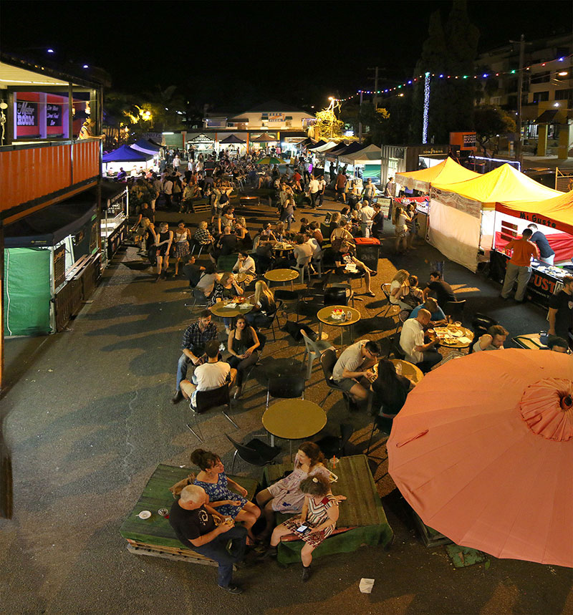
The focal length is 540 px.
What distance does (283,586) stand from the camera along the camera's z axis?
425 cm

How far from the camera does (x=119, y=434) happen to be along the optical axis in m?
6.30

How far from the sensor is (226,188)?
20125 millimetres

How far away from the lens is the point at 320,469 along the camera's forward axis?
14.8 feet

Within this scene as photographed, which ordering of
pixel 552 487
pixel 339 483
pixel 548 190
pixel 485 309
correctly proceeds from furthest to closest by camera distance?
pixel 548 190 > pixel 485 309 > pixel 339 483 > pixel 552 487

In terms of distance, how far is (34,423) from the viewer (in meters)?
6.52

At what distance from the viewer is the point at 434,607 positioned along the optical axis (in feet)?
13.3

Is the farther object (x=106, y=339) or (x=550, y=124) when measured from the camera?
(x=550, y=124)

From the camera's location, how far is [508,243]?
12.7 metres

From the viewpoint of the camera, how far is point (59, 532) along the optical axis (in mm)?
4770

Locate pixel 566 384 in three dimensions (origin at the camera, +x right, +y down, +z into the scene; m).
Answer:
(1.58, 0.43, 3.04)

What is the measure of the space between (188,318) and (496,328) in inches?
227

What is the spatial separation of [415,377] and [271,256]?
618cm

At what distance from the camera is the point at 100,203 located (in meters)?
13.5

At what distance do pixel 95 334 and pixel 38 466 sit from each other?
3933 millimetres

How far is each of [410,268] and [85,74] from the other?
29.4 feet

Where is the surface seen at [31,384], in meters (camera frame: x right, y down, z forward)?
(-3.58, 1.07, 7.53)

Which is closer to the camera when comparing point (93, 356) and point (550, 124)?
point (93, 356)

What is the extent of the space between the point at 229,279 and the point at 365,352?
4.35 metres

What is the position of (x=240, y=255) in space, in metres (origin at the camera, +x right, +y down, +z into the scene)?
(-0.93, -1.05, 10.81)

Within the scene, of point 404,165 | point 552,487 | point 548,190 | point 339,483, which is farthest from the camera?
point 404,165

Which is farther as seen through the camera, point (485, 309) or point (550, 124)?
point (550, 124)

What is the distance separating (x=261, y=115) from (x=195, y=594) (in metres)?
67.7
